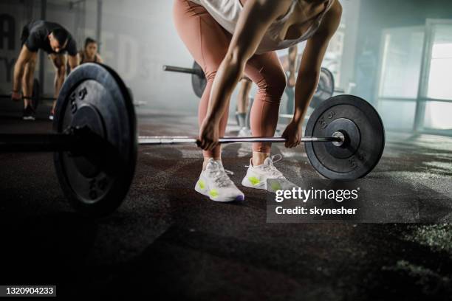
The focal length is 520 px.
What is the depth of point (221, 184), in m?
2.16
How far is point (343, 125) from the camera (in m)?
2.53
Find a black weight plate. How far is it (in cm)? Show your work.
Position in the image: (106, 122)
Endpoints: (94, 64), (97, 215)
Size in pixels = √((97 - 94)² + (215 - 64)²) = 151 px
True size ≈ 51.3 cm
Distance = focal length · true size / size in pixels = 520 · 51.3 / 151 = 176.7 cm
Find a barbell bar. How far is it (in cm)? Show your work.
Position in the image: (228, 139)
Endpoints: (138, 141), (343, 139)
Size in pixels = √((343 - 138)² + (141 - 139)²) = 205 px
True size ≈ 76.2 cm
Distance = focal length · true size / size in pixels = 520 · 76.2 / 205 = 193.3 cm
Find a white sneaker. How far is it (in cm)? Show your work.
Position in the image: (265, 175)
Endpoints: (247, 173), (296, 186)
Size in pixels = √((296 - 247)² + (186 - 173)²) = 51 px
True size ≈ 23.3 cm
Distance = focal length · true size / size in pixels = 520 · 23.3 / 51 = 237.6 cm
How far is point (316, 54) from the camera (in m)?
2.21
